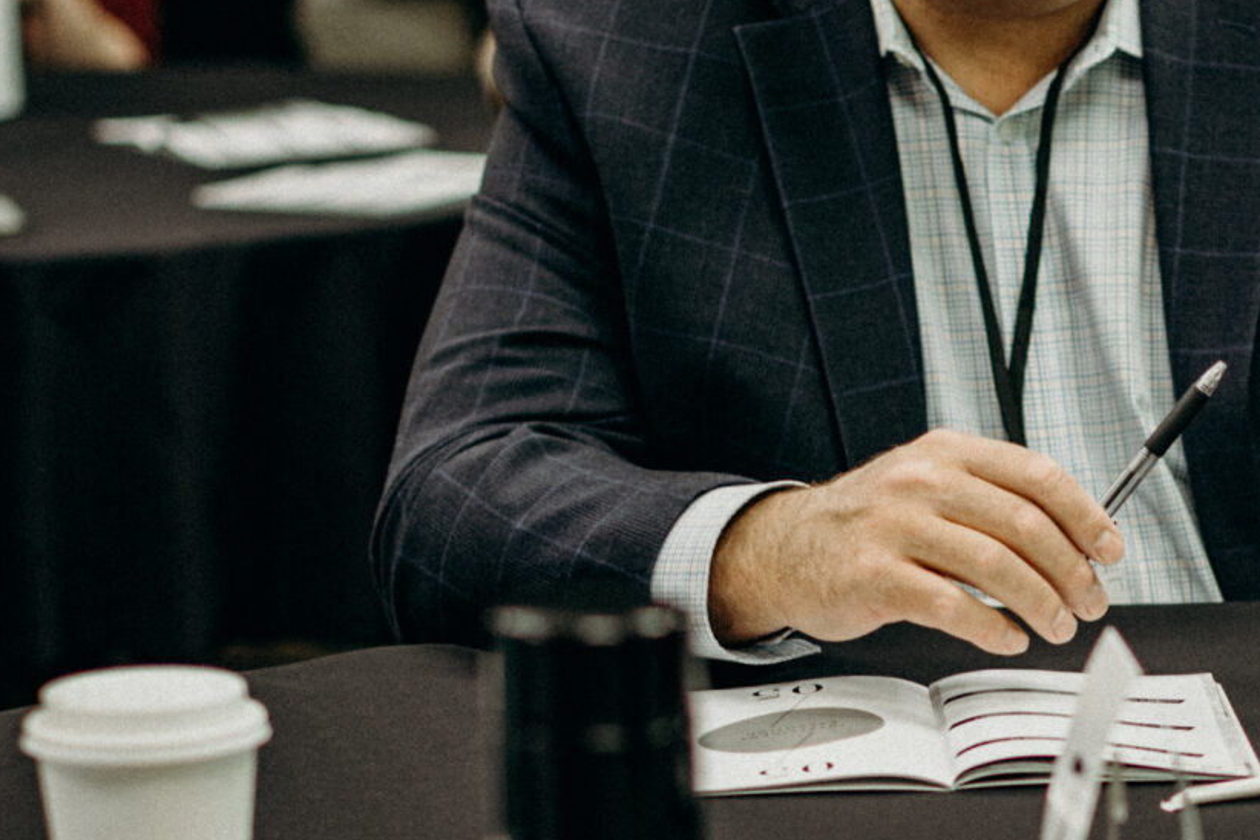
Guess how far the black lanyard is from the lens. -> 279 cm
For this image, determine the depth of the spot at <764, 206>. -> 272 cm
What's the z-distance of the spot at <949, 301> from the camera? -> 280 cm
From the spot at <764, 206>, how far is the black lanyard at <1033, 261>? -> 15 cm
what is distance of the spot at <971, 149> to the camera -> 280 cm
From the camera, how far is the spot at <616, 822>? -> 162 cm
